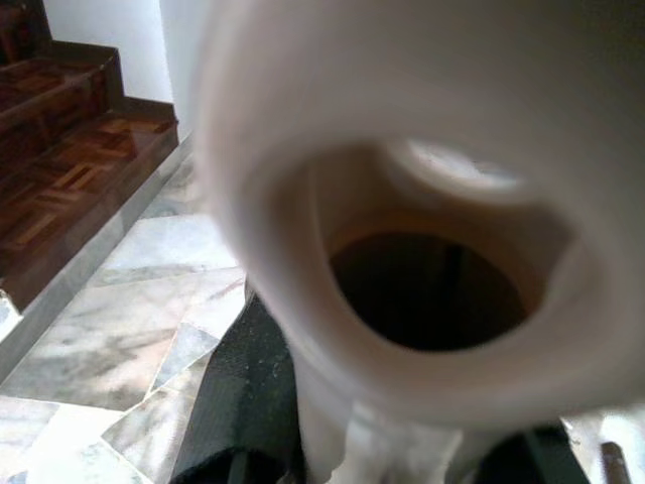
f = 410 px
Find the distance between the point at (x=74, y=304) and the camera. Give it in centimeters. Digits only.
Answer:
103.3
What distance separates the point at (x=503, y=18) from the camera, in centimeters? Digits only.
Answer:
5.0
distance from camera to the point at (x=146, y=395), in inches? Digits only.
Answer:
34.2
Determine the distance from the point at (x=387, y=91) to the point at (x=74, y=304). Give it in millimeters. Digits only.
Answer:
1185
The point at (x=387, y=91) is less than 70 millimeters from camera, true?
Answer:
Yep
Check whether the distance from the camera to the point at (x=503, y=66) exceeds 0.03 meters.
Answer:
Yep
